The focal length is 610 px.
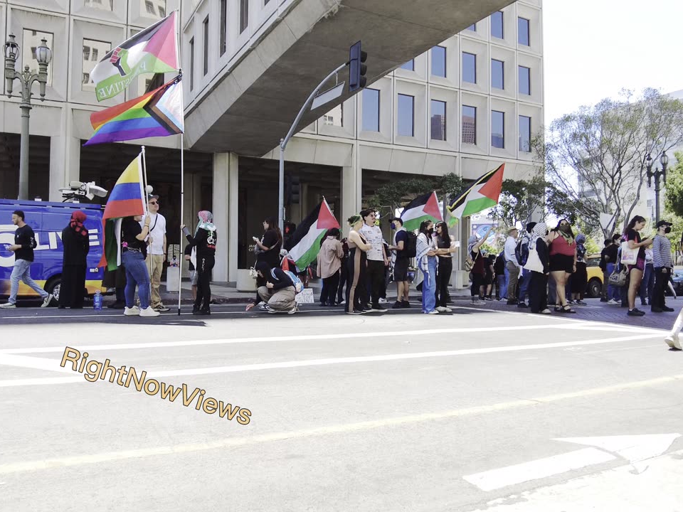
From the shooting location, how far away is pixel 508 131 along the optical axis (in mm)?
32941

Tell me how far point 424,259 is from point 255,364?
6.30 m

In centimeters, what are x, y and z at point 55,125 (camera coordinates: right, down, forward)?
(-1020, -466, 2173)

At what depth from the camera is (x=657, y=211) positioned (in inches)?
1238

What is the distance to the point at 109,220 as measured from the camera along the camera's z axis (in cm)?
1027

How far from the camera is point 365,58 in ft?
45.0

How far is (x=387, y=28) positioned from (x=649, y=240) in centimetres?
720

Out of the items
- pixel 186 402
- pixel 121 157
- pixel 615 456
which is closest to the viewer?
pixel 615 456

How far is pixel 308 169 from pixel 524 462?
2769cm

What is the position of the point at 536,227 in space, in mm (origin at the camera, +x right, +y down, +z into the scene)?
(3946, -583, 12440)

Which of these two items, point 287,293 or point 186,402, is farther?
point 287,293

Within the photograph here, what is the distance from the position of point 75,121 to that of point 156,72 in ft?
37.7

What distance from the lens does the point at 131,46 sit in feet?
41.7

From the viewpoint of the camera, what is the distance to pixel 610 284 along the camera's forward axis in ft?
51.7

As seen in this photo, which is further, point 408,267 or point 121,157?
point 121,157

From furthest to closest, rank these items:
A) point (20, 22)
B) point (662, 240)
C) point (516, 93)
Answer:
point (516, 93) > point (20, 22) > point (662, 240)

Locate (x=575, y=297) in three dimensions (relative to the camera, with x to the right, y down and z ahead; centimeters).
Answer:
(613, 109, 1617)

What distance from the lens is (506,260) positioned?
15.6 metres

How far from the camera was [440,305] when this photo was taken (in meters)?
12.0

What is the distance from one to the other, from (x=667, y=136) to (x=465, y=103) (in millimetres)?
9477

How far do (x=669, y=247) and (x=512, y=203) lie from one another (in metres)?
18.3

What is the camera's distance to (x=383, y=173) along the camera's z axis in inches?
1233
